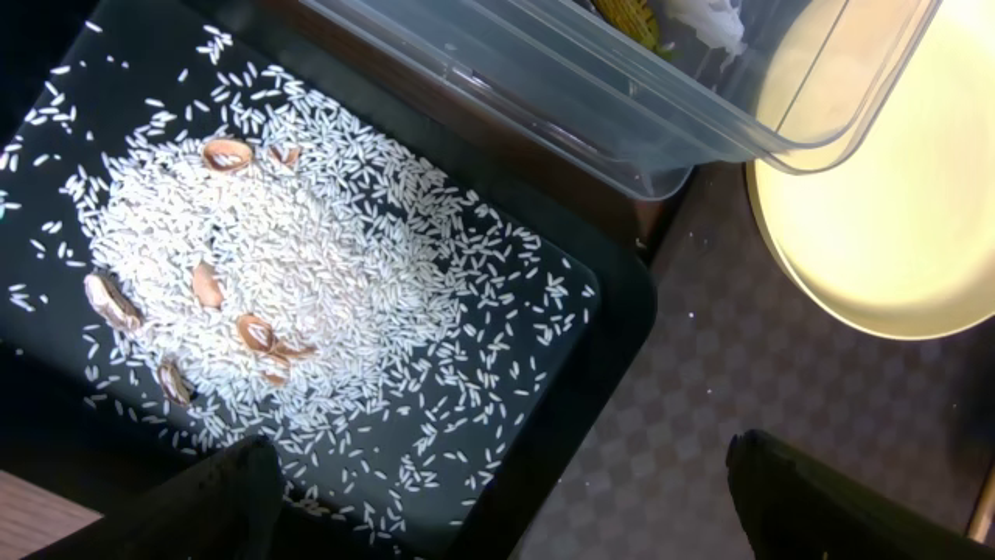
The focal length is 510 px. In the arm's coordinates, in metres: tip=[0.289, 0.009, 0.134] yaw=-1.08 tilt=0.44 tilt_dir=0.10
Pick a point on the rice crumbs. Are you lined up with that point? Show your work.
Rice crumbs: at (297, 296)
Spot straight below the gripper: (445, 337)
Gap right in the image ≈ -0.065 m
Gap up in the image ≈ 0.019 m
Image right, in the arm's axes = (cos(yaw), sin(yaw)) = (cos(-1.08), sin(-1.08)) = (0.471, -0.882)
Image up, in the arm's axes = (-sin(yaw), cos(yaw)) = (0.882, 0.471)
Move = gap right × image right + gap up × image up = -0.065 × (0.471, -0.882) + 0.019 × (0.882, 0.471) = (-0.014, 0.066) m
Goal = tip + move = (0.289, 0.009) + (-0.014, 0.066) = (0.275, 0.075) m
Distance to move = √((-0.014)² + 0.066²) = 0.067 m
Lined up (within 0.02 m)? 0.067 ≥ 0.02, so no
